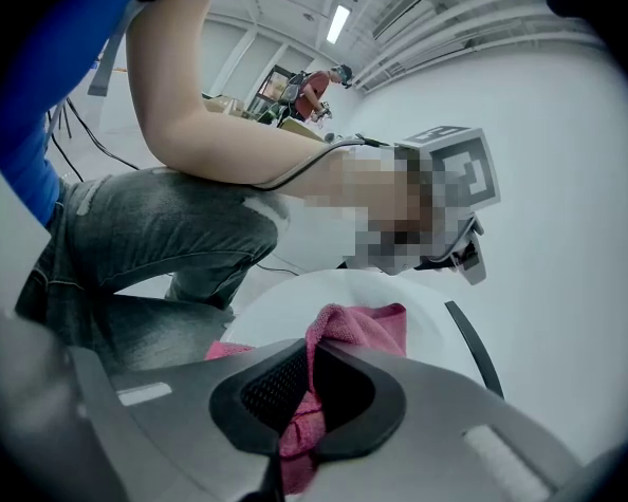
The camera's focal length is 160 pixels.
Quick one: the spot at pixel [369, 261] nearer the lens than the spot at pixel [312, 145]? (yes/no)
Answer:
No.
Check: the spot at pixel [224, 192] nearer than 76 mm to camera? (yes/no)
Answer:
No.
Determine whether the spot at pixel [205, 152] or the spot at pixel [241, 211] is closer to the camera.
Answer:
spot at pixel [205, 152]
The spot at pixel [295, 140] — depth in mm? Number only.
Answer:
141
